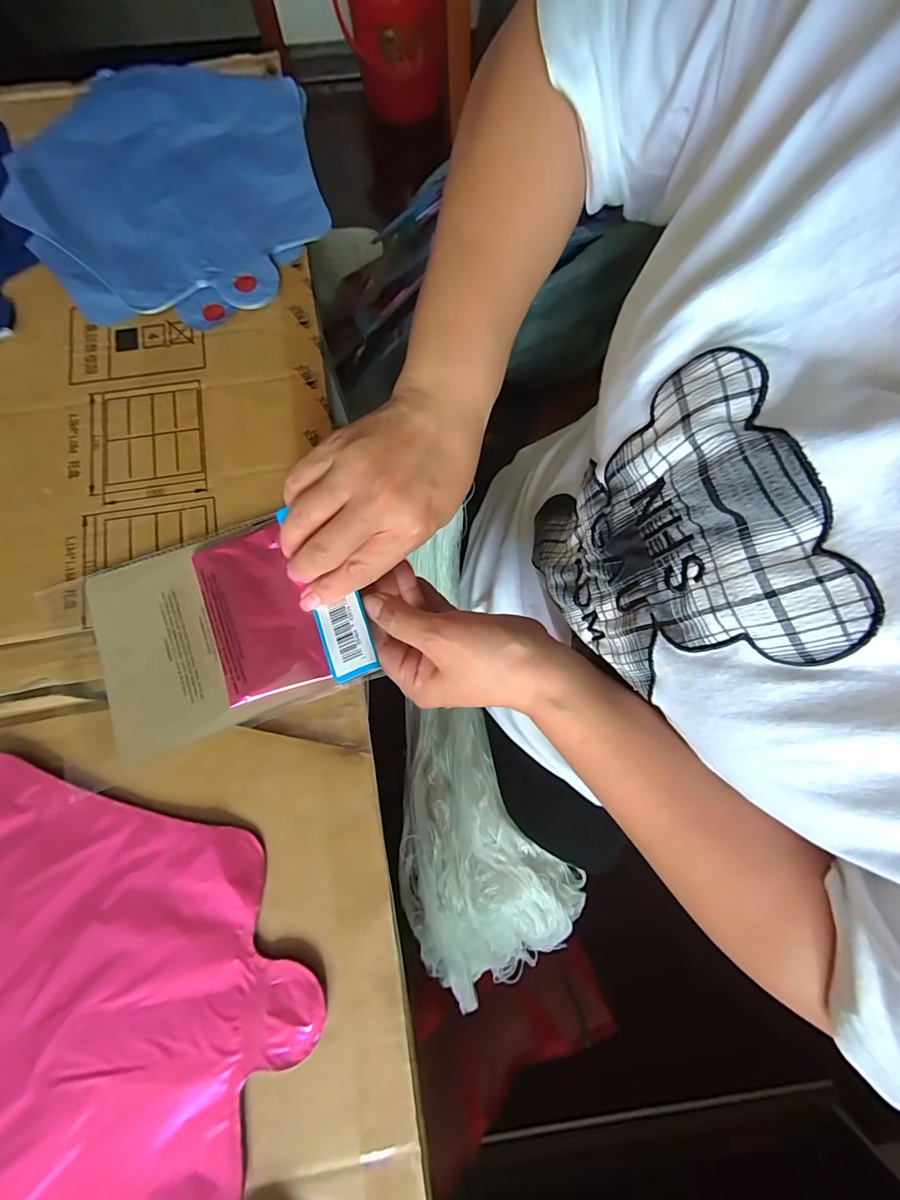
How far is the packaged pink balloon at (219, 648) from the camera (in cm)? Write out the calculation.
Edges: (105, 692), (363, 604)
Real size ≈ 16.0 cm
Size in the image = √((363 − 105)² + (692 − 604)²) = 273 px
Focal length ≈ 450 px
Distance = focal length × real size / size in the image = 450 × 16.0 / 273 = 26.4 cm
